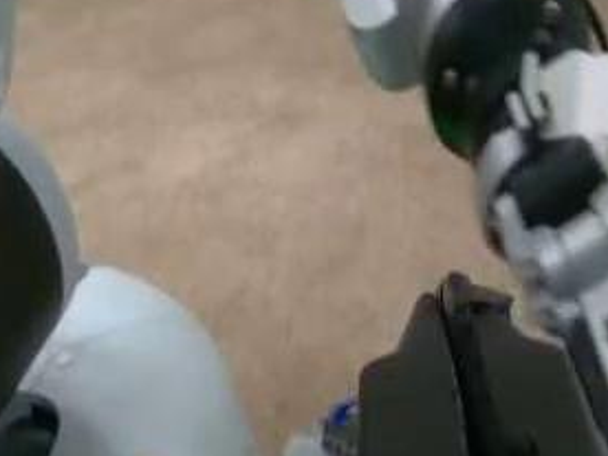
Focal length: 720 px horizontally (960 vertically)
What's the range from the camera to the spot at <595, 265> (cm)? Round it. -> 17 cm or so.
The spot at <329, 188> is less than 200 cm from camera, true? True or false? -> true
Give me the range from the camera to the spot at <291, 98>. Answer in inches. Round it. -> 58 in from the camera.
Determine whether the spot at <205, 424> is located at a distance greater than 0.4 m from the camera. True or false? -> true
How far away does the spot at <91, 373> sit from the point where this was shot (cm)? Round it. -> 56 cm.
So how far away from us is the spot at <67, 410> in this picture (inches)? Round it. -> Approximately 21 in.
